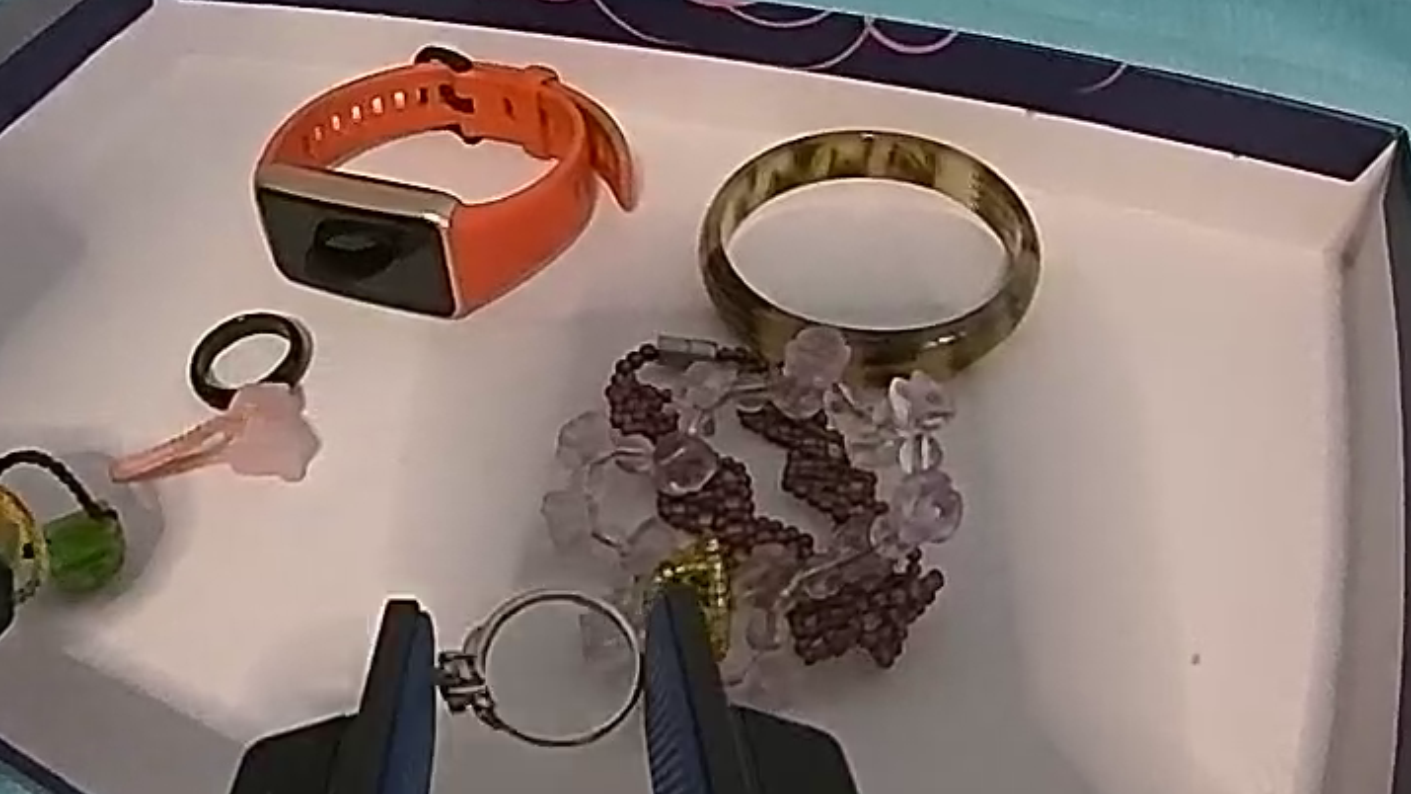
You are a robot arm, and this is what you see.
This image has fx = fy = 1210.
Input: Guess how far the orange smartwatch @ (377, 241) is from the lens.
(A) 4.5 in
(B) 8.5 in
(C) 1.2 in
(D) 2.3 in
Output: B
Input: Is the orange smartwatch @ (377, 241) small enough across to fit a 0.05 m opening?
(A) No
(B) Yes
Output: A
